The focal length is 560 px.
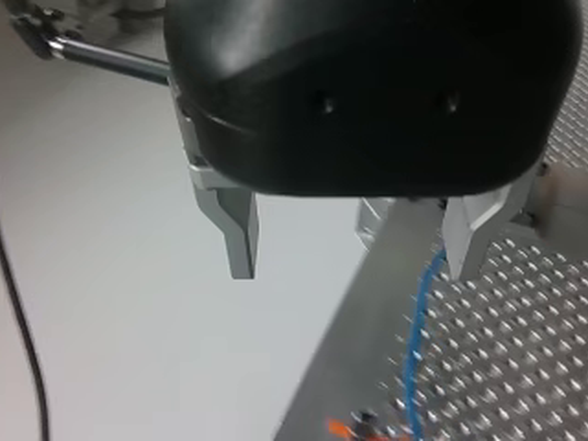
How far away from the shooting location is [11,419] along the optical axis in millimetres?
1053

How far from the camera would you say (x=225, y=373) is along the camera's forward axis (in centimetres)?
115.7

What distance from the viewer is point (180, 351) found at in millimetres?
1198

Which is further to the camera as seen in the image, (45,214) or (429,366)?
(45,214)

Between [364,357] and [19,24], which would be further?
[19,24]

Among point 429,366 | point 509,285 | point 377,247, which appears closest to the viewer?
point 429,366

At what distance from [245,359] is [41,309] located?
0.485m

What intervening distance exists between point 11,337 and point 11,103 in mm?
1022

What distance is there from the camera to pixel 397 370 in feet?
1.182

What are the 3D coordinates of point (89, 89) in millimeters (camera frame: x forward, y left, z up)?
(1999, 714, 458)

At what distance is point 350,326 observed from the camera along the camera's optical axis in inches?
15.23

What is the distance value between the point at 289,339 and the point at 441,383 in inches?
35.43

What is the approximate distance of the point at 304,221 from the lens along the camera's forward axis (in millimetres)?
1520

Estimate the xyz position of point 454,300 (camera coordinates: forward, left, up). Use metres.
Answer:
(0.404, -0.118, -0.059)

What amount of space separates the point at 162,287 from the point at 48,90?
103.9 cm

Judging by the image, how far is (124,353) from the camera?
1191 millimetres

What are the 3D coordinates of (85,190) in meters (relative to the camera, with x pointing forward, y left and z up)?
(1.598, 0.585, 0.084)

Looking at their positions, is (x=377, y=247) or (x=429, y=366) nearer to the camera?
(x=429, y=366)

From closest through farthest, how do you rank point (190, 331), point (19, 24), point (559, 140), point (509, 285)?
point (509, 285), point (559, 140), point (19, 24), point (190, 331)

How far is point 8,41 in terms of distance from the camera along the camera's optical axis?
88.99 inches

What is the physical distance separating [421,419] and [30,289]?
1.208 m

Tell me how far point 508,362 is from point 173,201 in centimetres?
130.5

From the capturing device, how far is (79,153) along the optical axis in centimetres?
172.5
